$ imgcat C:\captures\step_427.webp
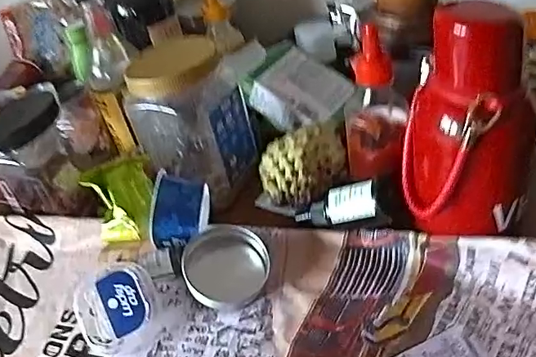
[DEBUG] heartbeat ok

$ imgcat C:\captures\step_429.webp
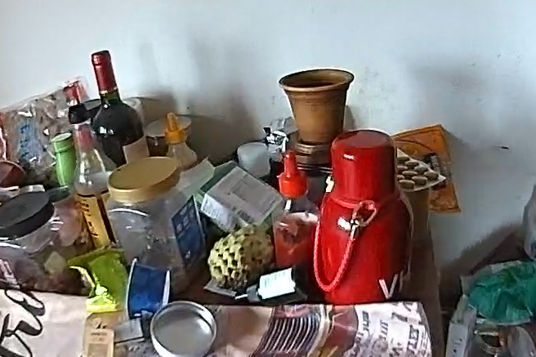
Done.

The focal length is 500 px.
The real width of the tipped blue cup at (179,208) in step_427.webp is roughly 2.1 inches.
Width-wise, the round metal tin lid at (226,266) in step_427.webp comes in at 3.0 inches.
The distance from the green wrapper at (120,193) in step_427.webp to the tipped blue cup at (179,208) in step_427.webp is 2.7 inches.
